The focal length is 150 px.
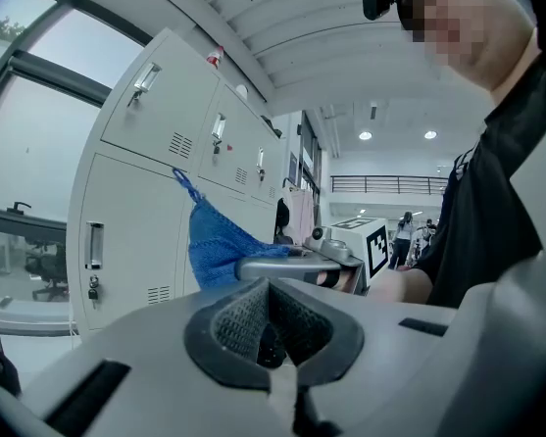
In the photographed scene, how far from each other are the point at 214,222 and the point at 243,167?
0.57 meters

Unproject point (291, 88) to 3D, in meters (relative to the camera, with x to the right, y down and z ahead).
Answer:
(0.228, -1.484, 1.336)

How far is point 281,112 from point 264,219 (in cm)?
150.3

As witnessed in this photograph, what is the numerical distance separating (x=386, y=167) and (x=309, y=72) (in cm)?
521.4

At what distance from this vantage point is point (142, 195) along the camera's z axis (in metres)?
0.29

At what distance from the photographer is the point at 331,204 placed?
549.7cm

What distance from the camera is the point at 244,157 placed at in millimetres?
625

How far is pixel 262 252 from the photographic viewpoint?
143 mm

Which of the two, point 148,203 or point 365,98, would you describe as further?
point 365,98

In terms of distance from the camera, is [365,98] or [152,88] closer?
[152,88]

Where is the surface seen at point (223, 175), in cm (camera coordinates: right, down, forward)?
(-18.7, -16.2, 53.1)

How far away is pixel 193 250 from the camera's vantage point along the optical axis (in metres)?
0.11

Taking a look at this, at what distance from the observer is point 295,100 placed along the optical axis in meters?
1.38

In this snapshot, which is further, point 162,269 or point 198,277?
point 162,269

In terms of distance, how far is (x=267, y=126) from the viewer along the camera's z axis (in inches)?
30.09

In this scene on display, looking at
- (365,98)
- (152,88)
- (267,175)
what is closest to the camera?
(152,88)

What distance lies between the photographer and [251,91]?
4.089 ft

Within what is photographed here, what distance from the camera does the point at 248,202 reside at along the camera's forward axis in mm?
681

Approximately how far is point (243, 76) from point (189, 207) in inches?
61.27

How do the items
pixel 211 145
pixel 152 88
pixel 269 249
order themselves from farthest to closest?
pixel 211 145 > pixel 152 88 > pixel 269 249

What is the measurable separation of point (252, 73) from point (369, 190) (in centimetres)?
539.3

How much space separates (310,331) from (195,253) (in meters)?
0.10

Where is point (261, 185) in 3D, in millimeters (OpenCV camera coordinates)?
(-62, -174, 767)
